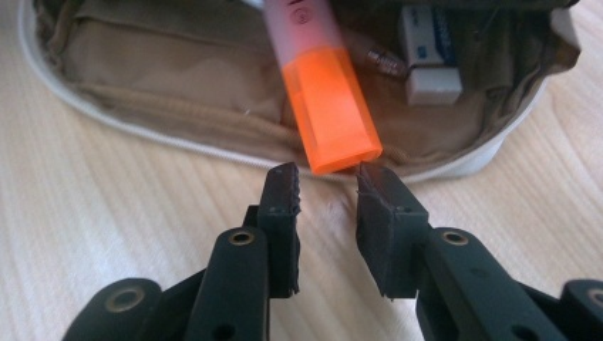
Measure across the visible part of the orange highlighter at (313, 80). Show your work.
Actual size ≈ 2.7 cm
Edge pixels: (286, 90), (353, 68)
Apparent size = √((353 − 286)² + (90 − 68)²) = 71 px
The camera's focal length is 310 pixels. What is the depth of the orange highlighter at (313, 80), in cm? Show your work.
Distance from the camera = focal length × actual size / apparent size = 310 × 2.7 / 71 = 11.8 cm
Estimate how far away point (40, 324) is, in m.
0.114
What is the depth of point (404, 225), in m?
0.070
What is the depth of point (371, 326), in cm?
10.6
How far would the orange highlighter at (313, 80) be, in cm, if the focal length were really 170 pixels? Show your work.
Distance from the camera = focal length × actual size / apparent size = 170 × 2.7 / 71 = 6.5 cm
